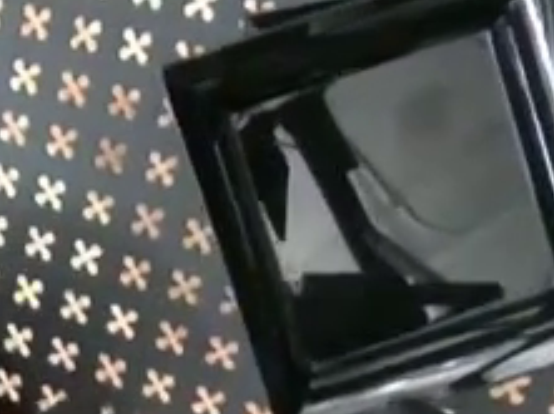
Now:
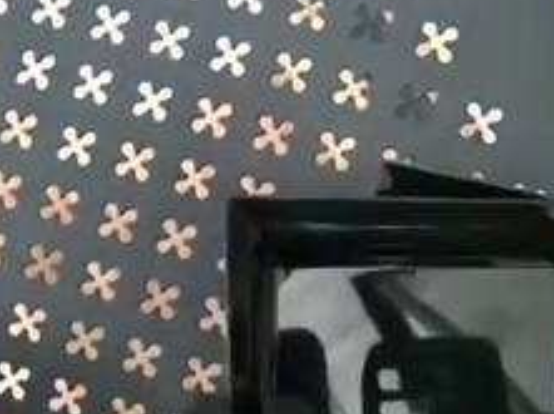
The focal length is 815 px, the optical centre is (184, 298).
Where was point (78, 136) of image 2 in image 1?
[87, 25]
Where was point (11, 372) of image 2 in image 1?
[39, 236]
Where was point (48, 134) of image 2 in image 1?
[65, 23]
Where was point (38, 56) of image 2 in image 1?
out of view
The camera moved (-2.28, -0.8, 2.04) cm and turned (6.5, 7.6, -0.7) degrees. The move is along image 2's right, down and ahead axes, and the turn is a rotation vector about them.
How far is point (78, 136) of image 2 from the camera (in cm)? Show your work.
In image 1: (87, 25)
Lens distortion: small
Corrected for the turn = (87, 25) rotated by (-6.5, -7.6, 0.7) degrees = (-18, 118)
Parallax in x = -18 − 78 = -96 px
Pixels from centre = -18 − 184 = -202 px
Depth = (focal length × move right − pixels from centre × move ahead) ÷ parallax = (815 × (-2.28) − (-202) × 2.04) ÷ (-96) = (-1858.2 − (-412.08)) ÷ (-96) = -1446.12 ÷ (-96) = 15.1 cm
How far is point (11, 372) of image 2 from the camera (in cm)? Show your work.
In image 1: (39, 236)
Lens distortion: small
Corrected for the turn = (39, 236) rotated by (-6.5, -7.6, 0.7) degrees = (-75, 326)
Parallax in x = -75 − 11 = -86 px
Pixels from centre = -75 − 184 = -259 px
Depth = (focal length × move right − pixels from centre × move ahead) ÷ parallax = (815 × (-2.28) − (-259) × 2.04) ÷ (-86) = (-1858.2 − (-528.36)) ÷ (-86) = -1329.84 ÷ (-86) = 15.5 cm
